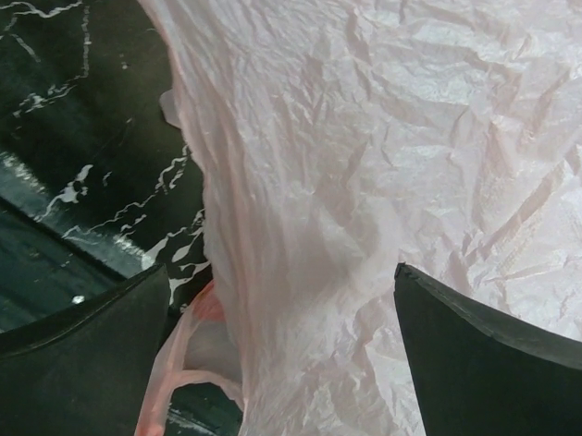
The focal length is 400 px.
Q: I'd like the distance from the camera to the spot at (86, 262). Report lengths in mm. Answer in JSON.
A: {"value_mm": 251}
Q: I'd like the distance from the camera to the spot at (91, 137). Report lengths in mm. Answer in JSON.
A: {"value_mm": 232}
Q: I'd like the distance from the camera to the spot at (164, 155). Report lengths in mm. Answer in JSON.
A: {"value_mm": 254}
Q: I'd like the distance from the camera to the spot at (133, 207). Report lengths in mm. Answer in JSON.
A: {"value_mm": 254}
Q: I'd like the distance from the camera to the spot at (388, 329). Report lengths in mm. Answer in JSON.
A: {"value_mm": 182}
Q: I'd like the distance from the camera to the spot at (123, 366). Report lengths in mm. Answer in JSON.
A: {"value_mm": 105}
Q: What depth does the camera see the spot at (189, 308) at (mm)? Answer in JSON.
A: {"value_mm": 279}
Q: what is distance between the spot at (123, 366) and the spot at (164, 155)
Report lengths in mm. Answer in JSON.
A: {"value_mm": 172}
